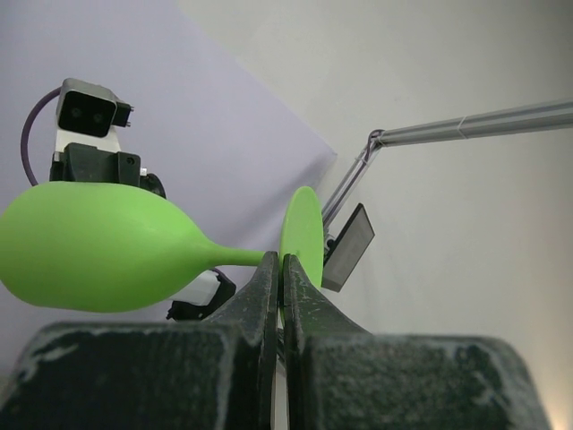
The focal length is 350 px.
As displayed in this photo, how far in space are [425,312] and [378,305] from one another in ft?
0.721

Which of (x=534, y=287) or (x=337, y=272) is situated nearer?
(x=337, y=272)

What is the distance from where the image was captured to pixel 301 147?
3.186 feet

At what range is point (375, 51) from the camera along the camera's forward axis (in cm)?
101.6

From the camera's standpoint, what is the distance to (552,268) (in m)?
1.514

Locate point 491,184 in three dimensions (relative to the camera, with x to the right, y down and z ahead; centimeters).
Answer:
(77.1, -12.1, 129.6)

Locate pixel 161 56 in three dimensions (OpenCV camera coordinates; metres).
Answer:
(-0.282, -0.365, 0.791)

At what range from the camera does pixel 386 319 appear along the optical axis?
119.6 cm

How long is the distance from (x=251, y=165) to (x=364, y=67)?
1.472 feet

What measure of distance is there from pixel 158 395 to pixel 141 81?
2.864ft

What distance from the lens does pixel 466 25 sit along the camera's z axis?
3.718 feet

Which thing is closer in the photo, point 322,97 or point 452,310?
point 322,97

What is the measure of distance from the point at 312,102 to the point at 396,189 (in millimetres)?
400

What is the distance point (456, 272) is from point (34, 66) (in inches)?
54.50

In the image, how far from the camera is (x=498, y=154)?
128.6 cm

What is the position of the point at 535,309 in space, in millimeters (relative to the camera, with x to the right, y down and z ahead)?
(1095, 402, 1512)

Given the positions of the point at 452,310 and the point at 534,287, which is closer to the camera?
the point at 452,310

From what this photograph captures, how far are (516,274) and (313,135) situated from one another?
108.1cm

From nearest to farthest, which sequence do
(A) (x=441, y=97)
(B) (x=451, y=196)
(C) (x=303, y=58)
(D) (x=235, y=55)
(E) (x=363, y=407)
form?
1. (E) (x=363, y=407)
2. (D) (x=235, y=55)
3. (C) (x=303, y=58)
4. (A) (x=441, y=97)
5. (B) (x=451, y=196)

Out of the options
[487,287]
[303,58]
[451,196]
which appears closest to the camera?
[303,58]

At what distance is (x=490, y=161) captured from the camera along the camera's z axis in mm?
1275

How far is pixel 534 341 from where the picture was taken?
1546 mm

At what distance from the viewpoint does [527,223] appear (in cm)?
140.7
